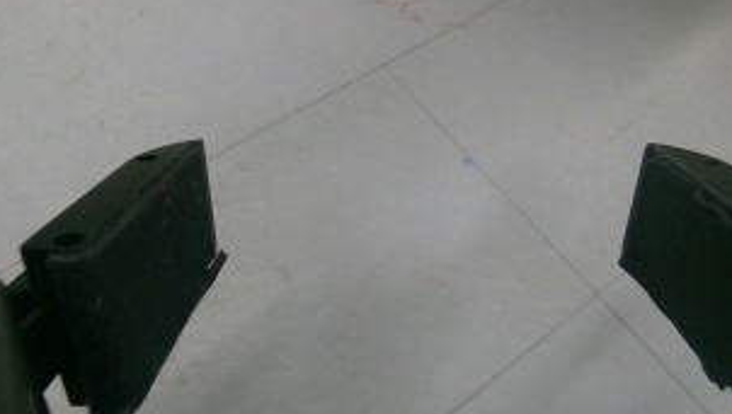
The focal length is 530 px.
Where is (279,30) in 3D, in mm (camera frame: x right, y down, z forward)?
(-28, -58, 174)

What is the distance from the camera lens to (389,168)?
0.149m

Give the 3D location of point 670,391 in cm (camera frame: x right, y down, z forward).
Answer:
(7.1, 4.3, 11.9)

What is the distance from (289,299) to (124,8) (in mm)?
119

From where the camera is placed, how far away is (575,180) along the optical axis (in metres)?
0.147

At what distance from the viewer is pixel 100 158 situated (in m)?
0.150

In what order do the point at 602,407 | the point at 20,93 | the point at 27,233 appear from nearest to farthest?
the point at 602,407
the point at 27,233
the point at 20,93

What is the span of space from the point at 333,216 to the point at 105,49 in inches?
3.73

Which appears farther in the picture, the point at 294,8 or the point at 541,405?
the point at 294,8

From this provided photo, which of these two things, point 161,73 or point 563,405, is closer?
point 563,405

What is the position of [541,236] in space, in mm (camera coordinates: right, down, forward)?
(47, 8, 139)

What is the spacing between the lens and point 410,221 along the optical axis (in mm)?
141

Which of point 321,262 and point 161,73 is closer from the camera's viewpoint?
point 321,262

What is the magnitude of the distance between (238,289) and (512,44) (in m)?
0.115

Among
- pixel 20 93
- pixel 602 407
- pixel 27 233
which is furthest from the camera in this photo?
pixel 20 93

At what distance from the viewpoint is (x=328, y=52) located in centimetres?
17.0

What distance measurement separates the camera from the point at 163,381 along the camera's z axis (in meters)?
0.121

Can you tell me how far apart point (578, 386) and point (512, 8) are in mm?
125

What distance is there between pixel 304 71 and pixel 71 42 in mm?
75

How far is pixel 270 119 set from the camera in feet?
0.515

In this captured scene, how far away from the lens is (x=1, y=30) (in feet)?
0.570

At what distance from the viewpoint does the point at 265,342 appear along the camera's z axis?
125 millimetres

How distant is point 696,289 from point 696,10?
0.468ft
